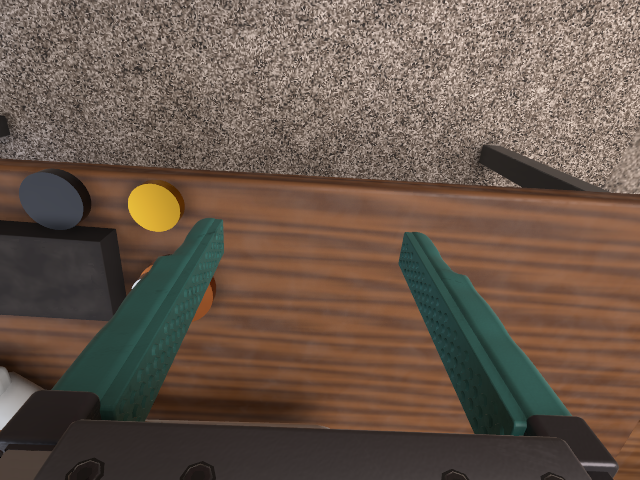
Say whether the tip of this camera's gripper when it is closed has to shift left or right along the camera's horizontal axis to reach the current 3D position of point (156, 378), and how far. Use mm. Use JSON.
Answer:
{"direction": "left", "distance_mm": 39}

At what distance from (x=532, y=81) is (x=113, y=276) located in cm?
123.8

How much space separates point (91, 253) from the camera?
1.605 feet

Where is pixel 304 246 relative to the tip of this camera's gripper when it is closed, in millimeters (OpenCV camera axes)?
(-20, 9, 374)

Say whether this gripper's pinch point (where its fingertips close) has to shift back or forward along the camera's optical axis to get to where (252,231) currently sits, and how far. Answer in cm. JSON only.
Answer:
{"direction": "forward", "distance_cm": 36.2}

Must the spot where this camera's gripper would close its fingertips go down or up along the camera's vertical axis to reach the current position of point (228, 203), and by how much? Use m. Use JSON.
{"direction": "up", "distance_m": 0.052}

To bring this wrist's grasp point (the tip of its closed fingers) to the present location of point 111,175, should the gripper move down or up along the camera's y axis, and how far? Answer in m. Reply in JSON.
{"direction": "up", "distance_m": 0.087}

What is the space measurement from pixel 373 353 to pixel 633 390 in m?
0.50

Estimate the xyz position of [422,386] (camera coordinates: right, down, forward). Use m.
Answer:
(0.186, 0.266, 0.668)

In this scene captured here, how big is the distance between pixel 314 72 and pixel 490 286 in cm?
82.4

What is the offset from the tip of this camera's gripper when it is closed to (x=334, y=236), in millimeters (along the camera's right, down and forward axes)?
(24, -6, 368)

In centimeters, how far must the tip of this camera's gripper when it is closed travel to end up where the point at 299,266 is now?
39.1

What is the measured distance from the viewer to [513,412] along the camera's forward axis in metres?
0.08

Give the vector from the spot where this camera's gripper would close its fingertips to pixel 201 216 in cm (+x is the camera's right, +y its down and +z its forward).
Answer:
(-16.4, -3.4, 35.0)

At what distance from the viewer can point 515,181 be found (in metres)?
1.00

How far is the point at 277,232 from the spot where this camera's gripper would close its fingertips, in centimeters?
36.8

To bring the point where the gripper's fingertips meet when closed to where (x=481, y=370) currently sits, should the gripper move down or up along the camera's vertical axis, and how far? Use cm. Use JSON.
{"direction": "down", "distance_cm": 3.2}

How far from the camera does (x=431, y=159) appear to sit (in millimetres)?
1217

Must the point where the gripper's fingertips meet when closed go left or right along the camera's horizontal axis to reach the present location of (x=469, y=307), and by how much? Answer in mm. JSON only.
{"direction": "right", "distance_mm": 49}

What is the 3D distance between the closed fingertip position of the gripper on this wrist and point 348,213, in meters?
0.36
